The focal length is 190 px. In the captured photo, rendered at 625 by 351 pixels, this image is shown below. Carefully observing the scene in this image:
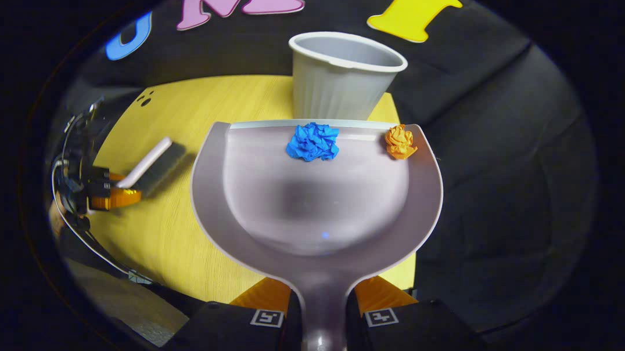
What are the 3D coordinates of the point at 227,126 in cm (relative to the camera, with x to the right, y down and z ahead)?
(-9.4, -6.2, 18.4)

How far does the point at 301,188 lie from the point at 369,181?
0.065 m

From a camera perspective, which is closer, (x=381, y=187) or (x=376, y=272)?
(x=376, y=272)

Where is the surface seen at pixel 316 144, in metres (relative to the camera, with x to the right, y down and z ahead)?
(0.003, -0.033, 0.168)

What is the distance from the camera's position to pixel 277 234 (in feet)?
0.499

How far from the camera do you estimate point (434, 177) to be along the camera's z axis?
5.44 inches

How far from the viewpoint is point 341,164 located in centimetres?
17.7

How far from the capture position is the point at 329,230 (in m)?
0.156

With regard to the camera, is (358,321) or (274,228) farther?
(274,228)

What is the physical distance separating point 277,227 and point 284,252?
26 millimetres

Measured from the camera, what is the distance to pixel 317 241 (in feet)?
0.495

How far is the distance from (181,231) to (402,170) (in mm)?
377

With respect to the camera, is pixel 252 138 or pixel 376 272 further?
pixel 252 138

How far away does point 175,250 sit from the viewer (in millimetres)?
254

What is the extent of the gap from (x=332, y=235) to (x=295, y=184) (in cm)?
6.2

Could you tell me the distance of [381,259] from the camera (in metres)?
0.115

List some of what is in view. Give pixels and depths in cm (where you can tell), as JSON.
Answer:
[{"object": "dustpan", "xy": [320, 202], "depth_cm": 16.6}, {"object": "garbage bin", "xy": [344, 80]}, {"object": "blue paper ball", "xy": [313, 142], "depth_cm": 16.9}, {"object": "orange paper ball", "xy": [400, 142], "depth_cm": 16.2}]

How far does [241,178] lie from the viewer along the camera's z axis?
17.3 centimetres
